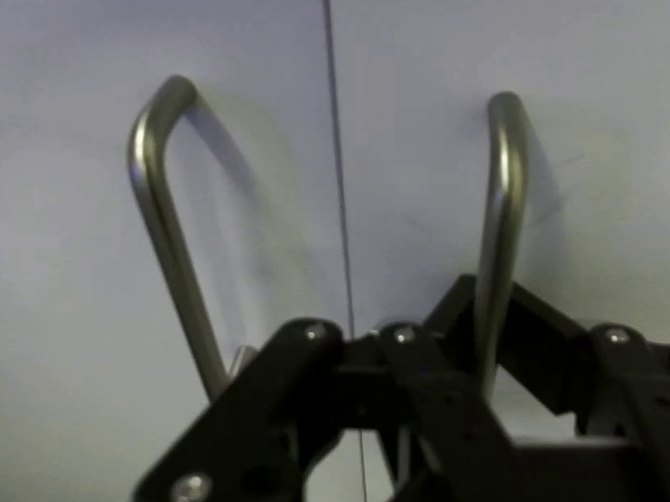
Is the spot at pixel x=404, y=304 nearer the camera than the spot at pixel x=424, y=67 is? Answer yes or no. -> No
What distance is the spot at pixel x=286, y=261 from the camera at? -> 197 millimeters
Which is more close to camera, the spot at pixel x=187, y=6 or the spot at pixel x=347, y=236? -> The spot at pixel x=187, y=6
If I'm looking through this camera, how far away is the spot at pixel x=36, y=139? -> 184 millimeters
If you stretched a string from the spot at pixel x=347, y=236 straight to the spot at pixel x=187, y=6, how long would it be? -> 79 millimeters
